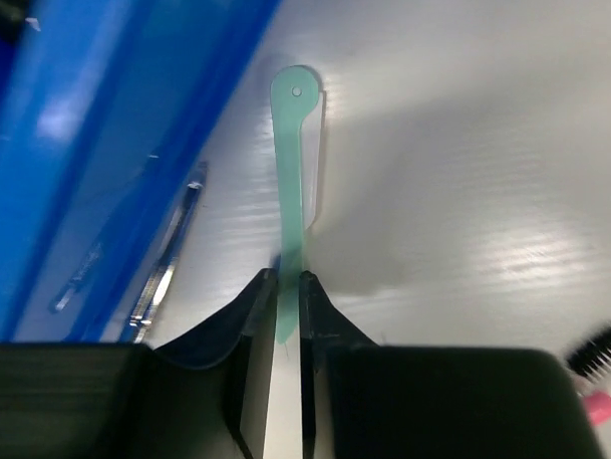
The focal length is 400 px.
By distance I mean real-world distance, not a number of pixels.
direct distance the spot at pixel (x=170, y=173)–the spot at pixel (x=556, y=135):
12.6cm
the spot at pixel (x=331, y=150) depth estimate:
13.3cm
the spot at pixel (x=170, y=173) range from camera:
13.5cm
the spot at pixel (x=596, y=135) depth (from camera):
12.2cm
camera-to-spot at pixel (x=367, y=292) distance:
15.0cm
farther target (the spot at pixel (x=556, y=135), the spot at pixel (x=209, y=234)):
the spot at pixel (x=209, y=234)
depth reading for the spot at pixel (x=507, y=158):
12.7cm
